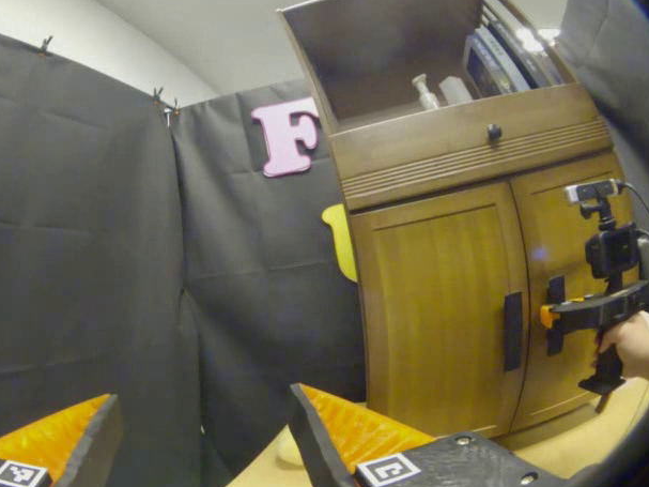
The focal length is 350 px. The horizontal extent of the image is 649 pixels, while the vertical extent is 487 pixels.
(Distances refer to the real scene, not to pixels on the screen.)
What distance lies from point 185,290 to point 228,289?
0.163 metres

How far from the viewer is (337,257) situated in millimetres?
1237

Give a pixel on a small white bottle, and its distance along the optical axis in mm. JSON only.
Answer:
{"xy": [425, 91], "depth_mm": 864}

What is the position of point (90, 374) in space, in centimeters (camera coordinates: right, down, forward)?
(-59.4, 42.9, 70.8)

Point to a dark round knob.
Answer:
[493, 134]

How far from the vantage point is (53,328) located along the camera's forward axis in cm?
65.0

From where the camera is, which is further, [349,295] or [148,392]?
[349,295]

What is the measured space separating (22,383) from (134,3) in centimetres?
299.8

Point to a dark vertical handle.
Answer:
(513, 331)

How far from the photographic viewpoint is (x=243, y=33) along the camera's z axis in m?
2.473

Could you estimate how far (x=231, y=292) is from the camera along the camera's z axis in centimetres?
120.7

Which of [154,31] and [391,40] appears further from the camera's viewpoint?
[154,31]

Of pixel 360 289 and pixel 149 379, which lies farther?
pixel 149 379

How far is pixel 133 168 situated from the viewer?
1.098m

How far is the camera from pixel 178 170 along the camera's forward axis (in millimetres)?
1320

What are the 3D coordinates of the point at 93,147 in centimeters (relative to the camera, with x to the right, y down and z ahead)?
(-77.6, -38.6, 93.6)

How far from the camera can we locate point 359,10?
77.2 cm

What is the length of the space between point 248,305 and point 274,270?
0.173 m

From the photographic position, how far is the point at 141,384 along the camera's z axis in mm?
848

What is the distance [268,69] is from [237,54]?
389 mm
